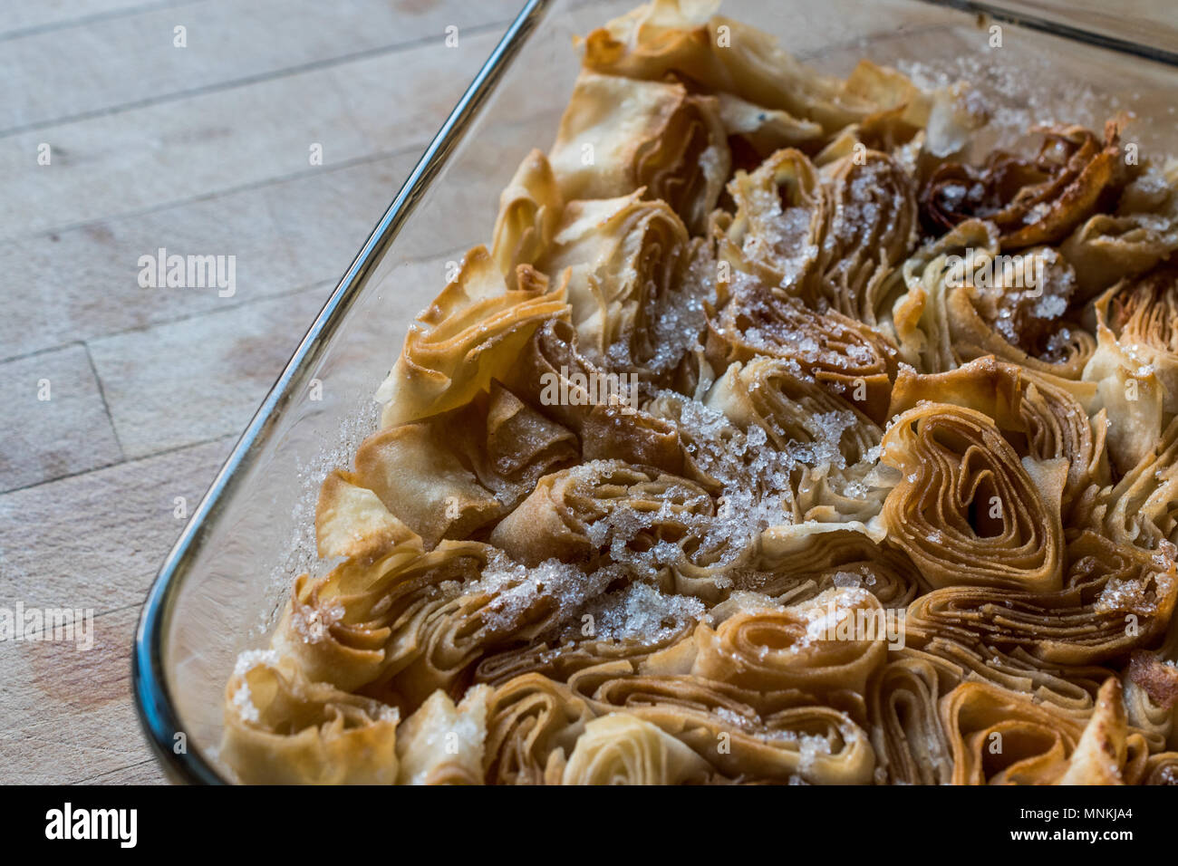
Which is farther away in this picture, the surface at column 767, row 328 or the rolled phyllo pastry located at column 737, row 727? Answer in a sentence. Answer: That would be the surface at column 767, row 328.
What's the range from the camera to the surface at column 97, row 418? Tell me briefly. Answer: Roughly 474 millimeters.
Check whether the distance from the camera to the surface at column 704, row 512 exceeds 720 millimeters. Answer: No
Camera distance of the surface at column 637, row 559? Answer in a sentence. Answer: Its depth is about 373 millimeters.
